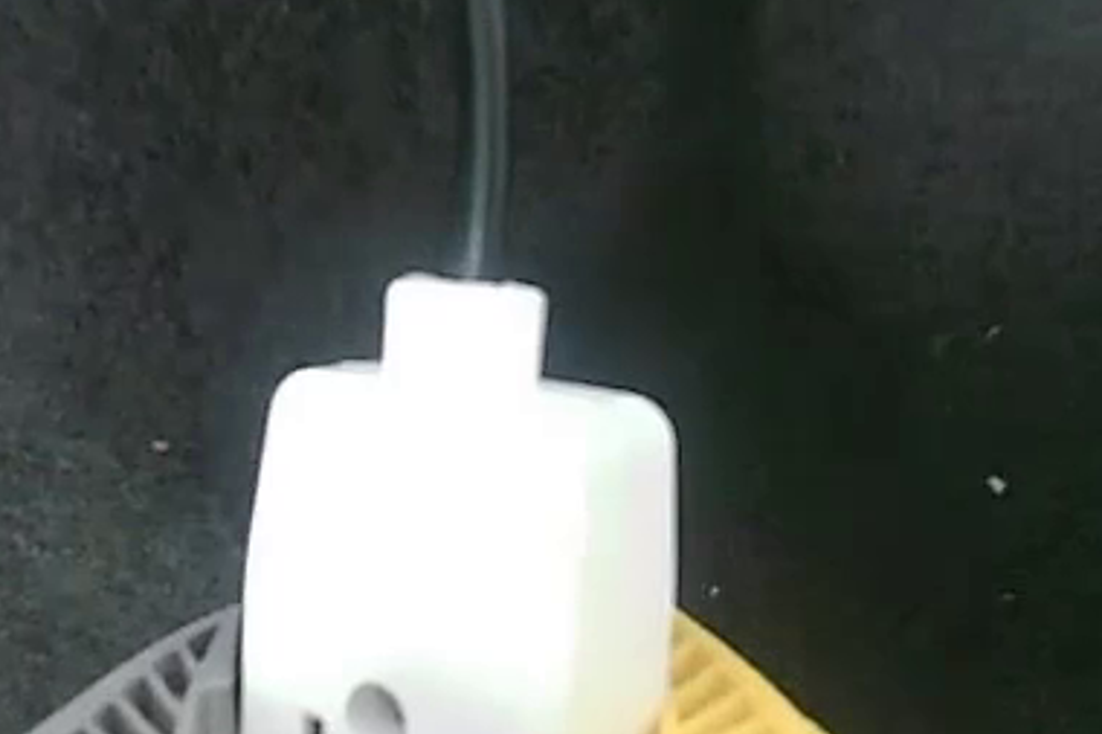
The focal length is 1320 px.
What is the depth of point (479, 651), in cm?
10.0
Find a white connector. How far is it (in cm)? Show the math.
Location: (456, 639)
Endpoints: (241, 652), (662, 696)
Size in pixels = sqrt((662 - 241)^2 + (696 - 652)^2) = 423 px
Physical size: about 3.5 cm
Distance from the camera = focal length * physical size / size in pixels = 1320 * 3.5 / 423 = 10.9 cm
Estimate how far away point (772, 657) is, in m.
0.133
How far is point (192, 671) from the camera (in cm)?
11.5
